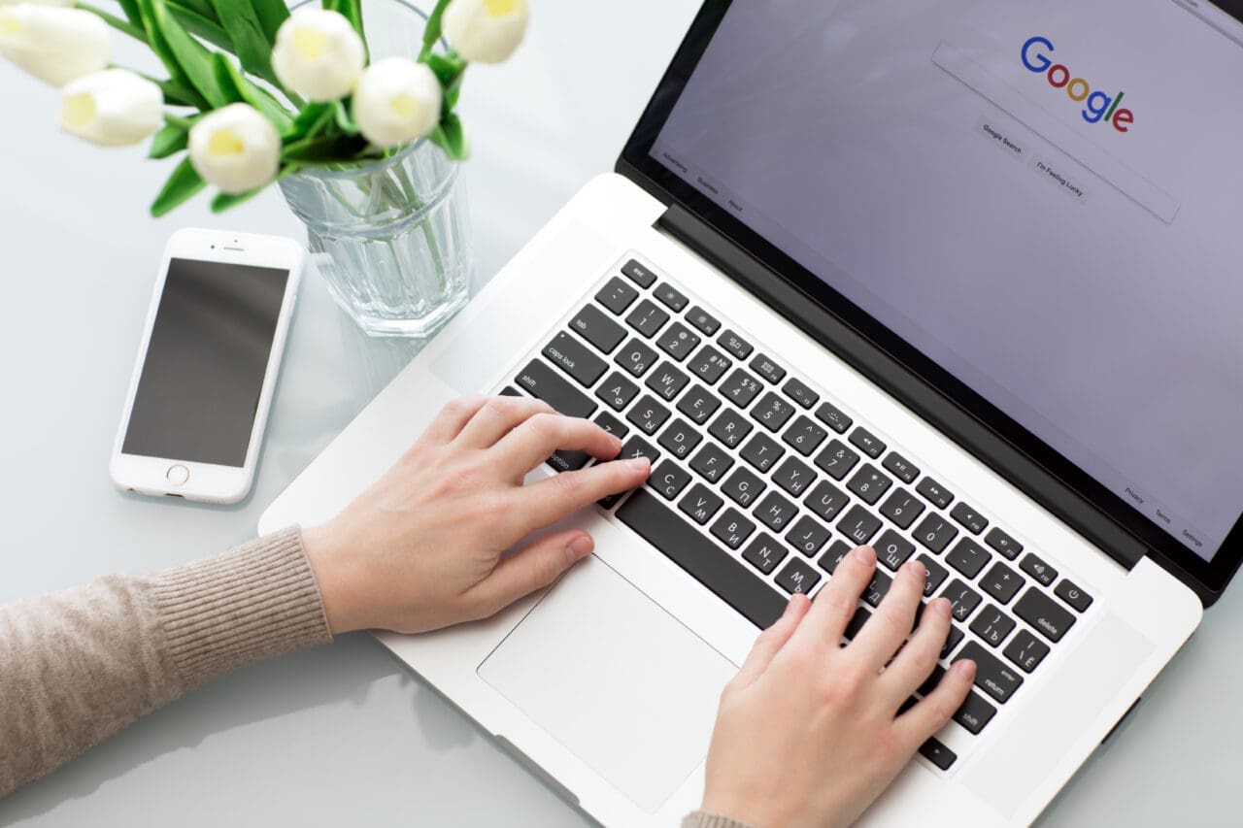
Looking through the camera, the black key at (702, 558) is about 0.74 meters away.
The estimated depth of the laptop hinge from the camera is 0.77 meters.
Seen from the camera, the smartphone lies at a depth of 0.81 meters.
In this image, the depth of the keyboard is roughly 0.75 meters.
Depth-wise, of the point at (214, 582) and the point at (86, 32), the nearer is the point at (86, 32).
